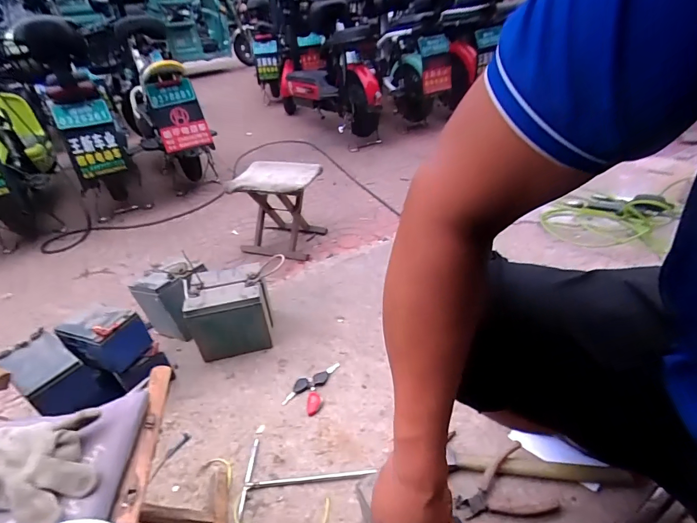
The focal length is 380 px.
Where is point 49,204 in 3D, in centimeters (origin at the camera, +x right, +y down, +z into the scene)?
(-130.0, -24.7, 166.9)

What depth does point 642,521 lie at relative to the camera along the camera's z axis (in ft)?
1.805

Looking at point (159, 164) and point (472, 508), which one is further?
point (159, 164)

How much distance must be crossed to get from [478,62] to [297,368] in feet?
7.806

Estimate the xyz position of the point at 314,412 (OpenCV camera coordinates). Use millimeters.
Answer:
(-73, 323, 817)

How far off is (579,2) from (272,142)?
2.492 m

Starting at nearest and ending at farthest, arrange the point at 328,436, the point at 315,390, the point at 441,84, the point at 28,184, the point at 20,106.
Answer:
the point at 328,436 < the point at 315,390 < the point at 28,184 < the point at 20,106 < the point at 441,84

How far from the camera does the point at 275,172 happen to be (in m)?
1.328

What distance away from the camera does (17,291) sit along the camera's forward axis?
1311 mm

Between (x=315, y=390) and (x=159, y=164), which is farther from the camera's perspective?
(x=159, y=164)

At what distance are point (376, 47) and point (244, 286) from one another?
224.4cm

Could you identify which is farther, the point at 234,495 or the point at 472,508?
the point at 234,495

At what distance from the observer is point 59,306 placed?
1.251 m

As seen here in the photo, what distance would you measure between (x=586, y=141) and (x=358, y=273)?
1038 millimetres

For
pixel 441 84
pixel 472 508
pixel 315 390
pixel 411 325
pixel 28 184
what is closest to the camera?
pixel 411 325

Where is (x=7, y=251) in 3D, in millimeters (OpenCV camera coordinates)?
(-1405, -43, 1579)

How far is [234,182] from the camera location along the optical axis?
1263 mm

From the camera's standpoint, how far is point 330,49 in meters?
2.295

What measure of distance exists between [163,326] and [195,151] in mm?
938

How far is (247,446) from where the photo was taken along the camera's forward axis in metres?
0.766

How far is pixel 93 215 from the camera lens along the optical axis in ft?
5.628

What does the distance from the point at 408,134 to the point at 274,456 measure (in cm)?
220.2

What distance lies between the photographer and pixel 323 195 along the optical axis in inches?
72.85
